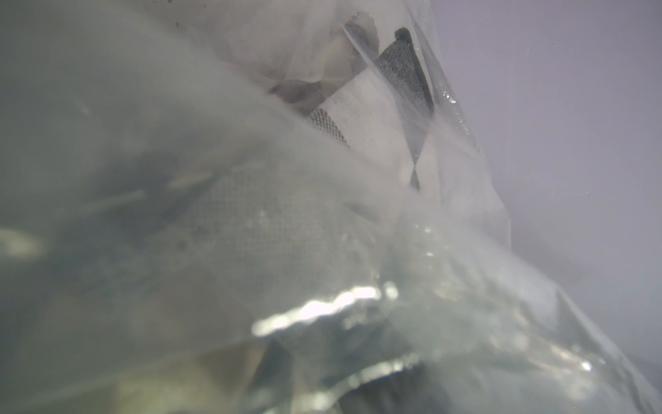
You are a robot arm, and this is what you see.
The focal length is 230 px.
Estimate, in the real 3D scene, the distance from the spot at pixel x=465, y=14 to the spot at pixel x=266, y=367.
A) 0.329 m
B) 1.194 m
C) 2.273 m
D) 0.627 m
D
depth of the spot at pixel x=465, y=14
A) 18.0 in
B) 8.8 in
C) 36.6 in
A
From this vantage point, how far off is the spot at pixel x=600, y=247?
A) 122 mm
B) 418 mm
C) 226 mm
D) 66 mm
B
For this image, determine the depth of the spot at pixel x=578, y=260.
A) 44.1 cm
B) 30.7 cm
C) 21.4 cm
A
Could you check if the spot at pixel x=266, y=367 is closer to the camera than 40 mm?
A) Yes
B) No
B
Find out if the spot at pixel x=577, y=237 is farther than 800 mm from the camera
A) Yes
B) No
B
